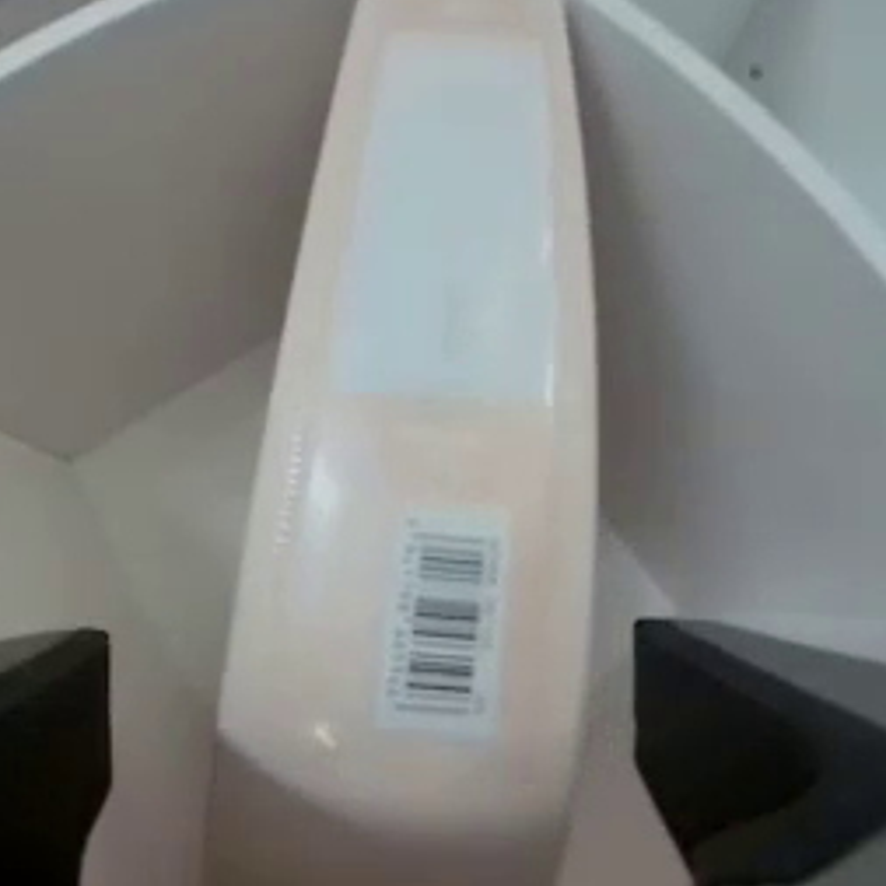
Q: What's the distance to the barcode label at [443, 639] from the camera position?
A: 3.0 in
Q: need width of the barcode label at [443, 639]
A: 0.7 in
